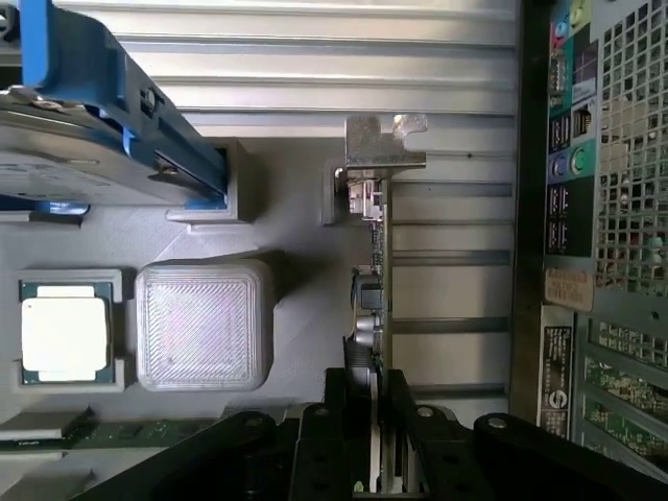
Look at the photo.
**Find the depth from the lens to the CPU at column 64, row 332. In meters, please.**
Approximately 0.206 m.

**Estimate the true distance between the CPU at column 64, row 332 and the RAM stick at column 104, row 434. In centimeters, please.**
About 5.8 cm.

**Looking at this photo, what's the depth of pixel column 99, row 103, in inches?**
Close to 2.9 in.

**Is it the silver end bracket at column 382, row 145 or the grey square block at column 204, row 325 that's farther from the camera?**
The farther one is the silver end bracket.

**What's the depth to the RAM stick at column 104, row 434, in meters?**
Roughly 0.213 m.

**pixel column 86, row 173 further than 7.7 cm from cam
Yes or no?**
Yes

